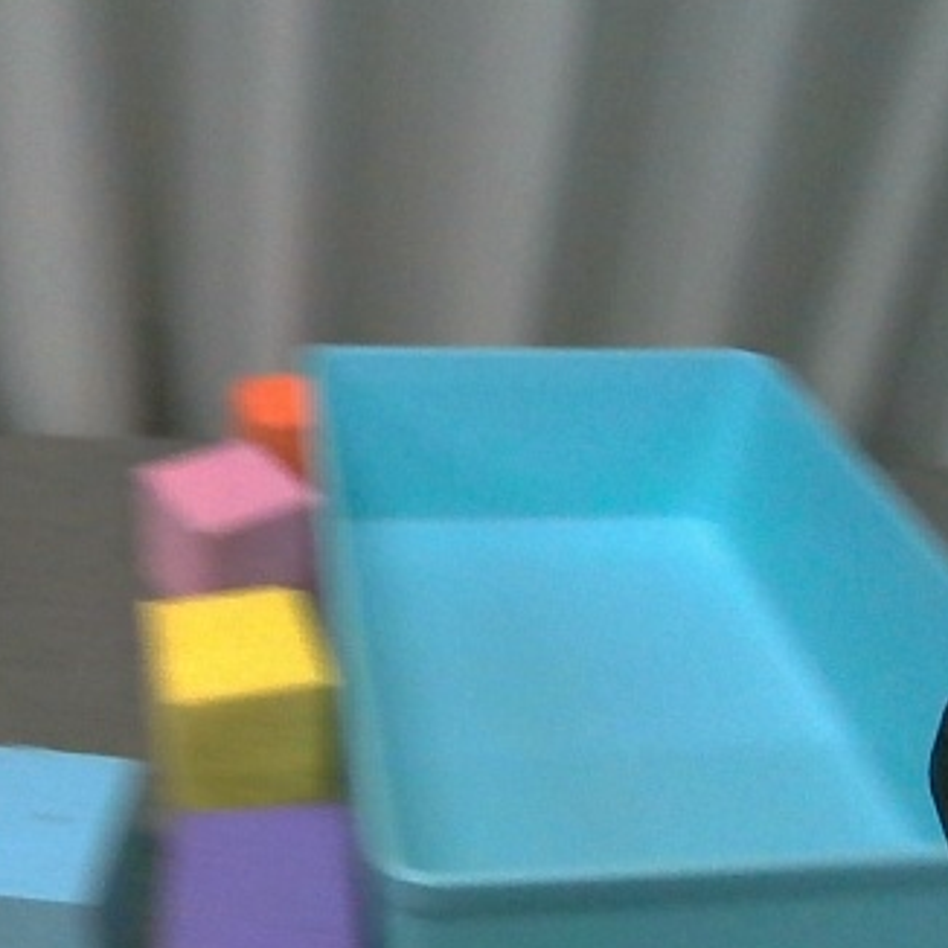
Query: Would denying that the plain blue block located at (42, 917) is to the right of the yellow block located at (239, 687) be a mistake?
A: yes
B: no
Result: B
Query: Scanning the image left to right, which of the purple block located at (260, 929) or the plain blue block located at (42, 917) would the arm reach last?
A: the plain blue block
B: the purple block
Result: B
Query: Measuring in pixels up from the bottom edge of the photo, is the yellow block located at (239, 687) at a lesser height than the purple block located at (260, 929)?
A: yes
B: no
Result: B
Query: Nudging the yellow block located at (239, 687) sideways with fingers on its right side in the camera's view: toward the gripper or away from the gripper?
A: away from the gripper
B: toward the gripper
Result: A
